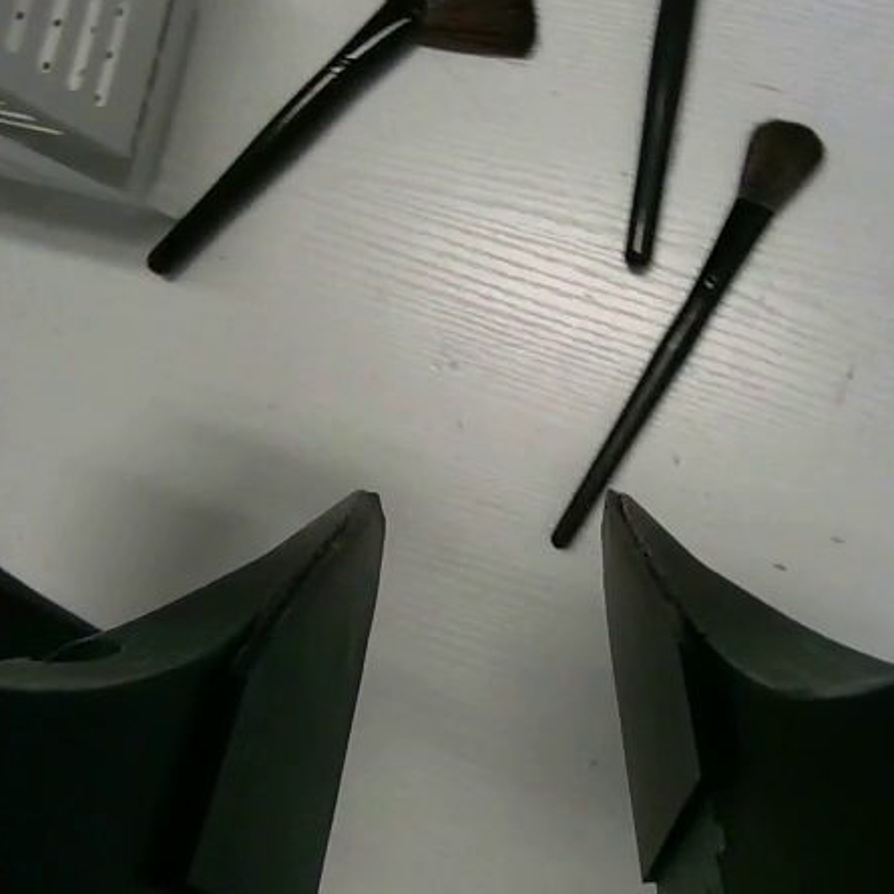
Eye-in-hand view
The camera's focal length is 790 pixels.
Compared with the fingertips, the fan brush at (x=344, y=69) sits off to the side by 6.5 centimetres to the left.
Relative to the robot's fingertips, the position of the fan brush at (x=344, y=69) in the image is higher.
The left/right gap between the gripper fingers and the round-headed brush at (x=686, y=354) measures 6.3 centimetres to the right.
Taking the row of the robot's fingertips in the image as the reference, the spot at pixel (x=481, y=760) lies below it.
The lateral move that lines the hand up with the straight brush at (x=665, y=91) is 5.6 centimetres to the right.
